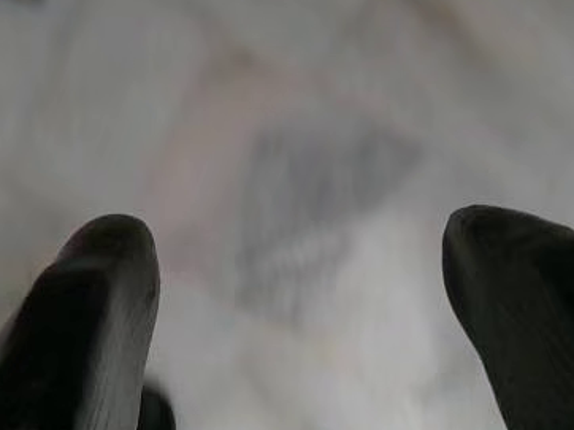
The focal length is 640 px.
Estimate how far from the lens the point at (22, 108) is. about 75.1 centimetres
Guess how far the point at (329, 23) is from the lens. about 80.8 centimetres
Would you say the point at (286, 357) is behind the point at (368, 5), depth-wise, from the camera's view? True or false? false
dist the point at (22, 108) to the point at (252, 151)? about 29.0 centimetres
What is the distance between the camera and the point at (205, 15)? about 79.9 centimetres
